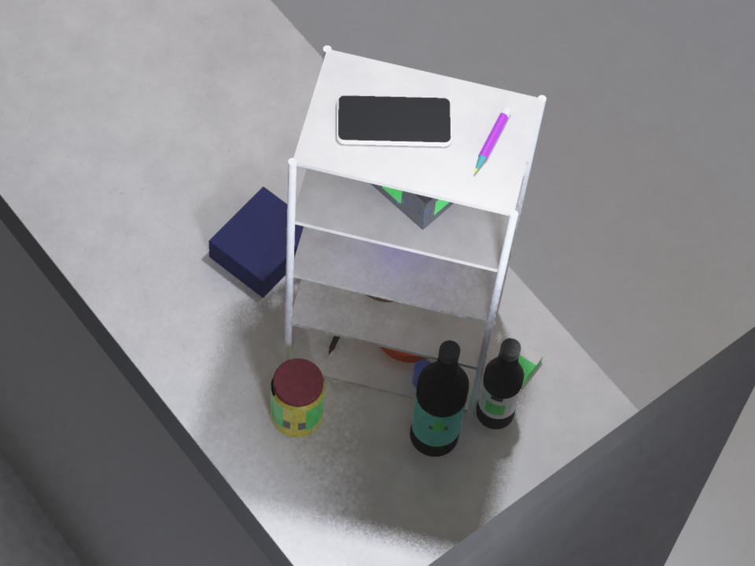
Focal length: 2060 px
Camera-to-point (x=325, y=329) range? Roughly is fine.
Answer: 10ft
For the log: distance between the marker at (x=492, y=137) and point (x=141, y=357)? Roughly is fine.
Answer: 3ft
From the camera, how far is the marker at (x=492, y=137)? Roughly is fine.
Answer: 9ft
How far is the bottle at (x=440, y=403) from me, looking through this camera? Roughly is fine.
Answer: 10ft
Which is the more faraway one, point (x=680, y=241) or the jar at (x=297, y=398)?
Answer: Point (x=680, y=241)
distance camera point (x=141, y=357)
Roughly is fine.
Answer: 11ft
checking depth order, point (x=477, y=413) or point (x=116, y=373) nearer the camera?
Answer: Point (x=116, y=373)
